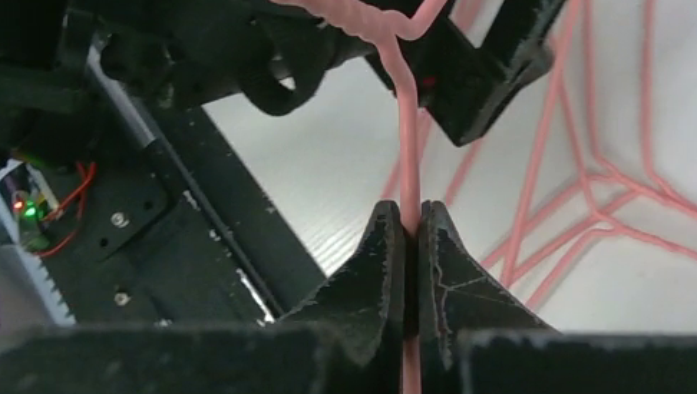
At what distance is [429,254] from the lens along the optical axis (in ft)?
0.35

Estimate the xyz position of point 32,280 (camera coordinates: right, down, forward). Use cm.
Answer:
(-22.0, 5.7, 46.9)

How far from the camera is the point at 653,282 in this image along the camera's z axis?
0.35 meters

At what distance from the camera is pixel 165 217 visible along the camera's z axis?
44.7cm

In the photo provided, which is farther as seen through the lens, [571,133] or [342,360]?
[571,133]

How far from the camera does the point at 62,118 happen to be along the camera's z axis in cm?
42.9

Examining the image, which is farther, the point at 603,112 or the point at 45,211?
the point at 45,211

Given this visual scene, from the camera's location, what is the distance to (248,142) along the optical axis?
0.44 m

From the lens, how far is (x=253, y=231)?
16.98 inches

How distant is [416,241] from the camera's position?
0.387 ft

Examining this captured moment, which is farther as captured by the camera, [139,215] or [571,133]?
[139,215]

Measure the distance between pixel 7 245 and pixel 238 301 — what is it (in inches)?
7.29

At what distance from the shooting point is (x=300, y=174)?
0.42 m

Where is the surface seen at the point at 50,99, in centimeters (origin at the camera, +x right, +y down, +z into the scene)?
(-9.8, -3.3, 21.6)

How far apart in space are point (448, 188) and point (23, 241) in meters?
0.29

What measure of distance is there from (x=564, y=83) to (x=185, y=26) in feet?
0.90

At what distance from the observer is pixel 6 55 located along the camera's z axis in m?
0.19

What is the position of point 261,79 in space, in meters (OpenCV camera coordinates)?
(-0.027, -0.037, 0.197)

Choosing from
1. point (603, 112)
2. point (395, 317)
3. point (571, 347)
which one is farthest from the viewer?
point (603, 112)

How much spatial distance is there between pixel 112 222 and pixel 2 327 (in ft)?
0.36

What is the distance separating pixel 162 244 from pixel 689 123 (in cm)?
35.3

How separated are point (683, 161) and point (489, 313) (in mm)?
329

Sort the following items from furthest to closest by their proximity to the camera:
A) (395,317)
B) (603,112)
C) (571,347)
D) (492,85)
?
(603,112) → (492,85) → (395,317) → (571,347)
